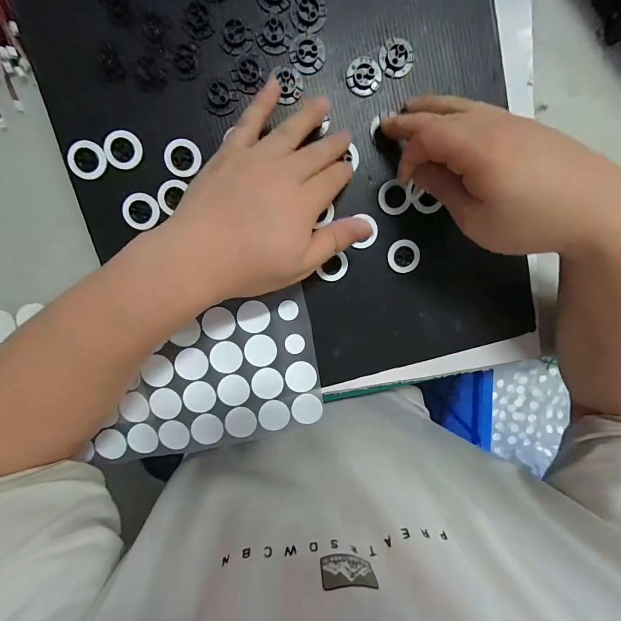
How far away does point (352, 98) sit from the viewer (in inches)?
10.41

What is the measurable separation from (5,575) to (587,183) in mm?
385

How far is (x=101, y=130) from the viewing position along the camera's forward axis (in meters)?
0.25

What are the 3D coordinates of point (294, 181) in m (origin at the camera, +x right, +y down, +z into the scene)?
(-0.011, -0.086, 0.216)

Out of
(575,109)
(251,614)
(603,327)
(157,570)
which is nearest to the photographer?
(251,614)

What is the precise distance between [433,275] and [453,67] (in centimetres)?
17.2

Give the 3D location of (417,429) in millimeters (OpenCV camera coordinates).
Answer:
(119, 133, 361)

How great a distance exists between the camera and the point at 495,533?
216mm

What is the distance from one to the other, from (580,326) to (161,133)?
0.36 metres

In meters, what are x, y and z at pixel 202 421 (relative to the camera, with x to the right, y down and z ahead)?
(-0.097, 0.100, 0.290)

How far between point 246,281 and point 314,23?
0.22 meters

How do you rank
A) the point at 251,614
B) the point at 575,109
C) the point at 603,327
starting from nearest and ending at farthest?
the point at 251,614, the point at 603,327, the point at 575,109

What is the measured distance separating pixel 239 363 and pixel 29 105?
263 millimetres

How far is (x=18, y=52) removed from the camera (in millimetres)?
248

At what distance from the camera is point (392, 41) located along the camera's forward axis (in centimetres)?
25.8

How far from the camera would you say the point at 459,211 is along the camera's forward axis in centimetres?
21.6

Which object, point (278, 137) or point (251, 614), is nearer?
point (251, 614)

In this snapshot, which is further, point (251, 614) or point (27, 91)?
point (27, 91)

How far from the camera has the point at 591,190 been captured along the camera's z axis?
0.593ft

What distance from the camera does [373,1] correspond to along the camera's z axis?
0.845 feet

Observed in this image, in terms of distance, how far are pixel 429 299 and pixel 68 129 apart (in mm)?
329

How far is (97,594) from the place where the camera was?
7.65 inches

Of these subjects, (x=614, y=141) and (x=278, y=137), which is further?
(x=614, y=141)
